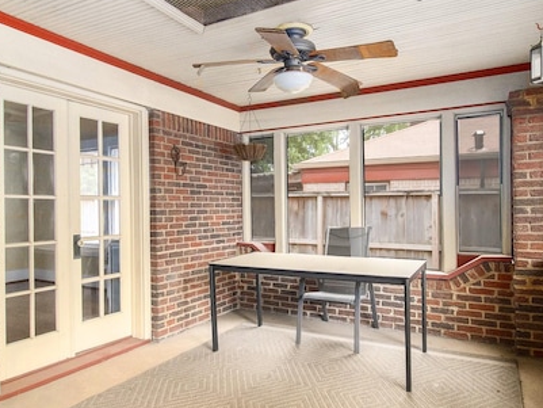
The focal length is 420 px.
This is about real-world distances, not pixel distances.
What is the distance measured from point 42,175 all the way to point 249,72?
6.51 feet

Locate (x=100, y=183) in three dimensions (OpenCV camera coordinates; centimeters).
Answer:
(-150, -18, 360)

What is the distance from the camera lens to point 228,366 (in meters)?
3.29

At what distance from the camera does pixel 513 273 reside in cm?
367

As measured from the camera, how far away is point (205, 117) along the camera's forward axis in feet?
15.2

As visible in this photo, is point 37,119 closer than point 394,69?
Yes

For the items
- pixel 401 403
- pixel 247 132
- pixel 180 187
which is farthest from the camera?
pixel 247 132

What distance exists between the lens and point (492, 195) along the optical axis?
13.3 feet

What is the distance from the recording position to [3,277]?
2.78 m

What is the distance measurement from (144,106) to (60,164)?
3.23 ft

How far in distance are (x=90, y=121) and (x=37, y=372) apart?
203 centimetres

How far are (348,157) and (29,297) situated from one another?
3.41 metres

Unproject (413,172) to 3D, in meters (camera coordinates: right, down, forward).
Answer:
(1.58, -0.35, 4.89)

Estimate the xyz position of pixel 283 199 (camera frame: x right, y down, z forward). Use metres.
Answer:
(0.13, -0.05, 5.06)

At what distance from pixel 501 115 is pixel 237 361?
3.23 meters

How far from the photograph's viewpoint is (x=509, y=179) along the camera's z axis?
12.9 feet

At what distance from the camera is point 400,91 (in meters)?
4.40

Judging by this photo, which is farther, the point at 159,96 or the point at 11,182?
the point at 159,96

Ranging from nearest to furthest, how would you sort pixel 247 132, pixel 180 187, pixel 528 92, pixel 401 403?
pixel 401 403
pixel 528 92
pixel 180 187
pixel 247 132

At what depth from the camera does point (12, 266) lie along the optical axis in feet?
9.50

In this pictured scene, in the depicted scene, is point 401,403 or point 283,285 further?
point 283,285

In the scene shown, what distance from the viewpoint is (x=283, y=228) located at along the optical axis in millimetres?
5049

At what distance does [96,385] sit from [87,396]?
0.58 ft
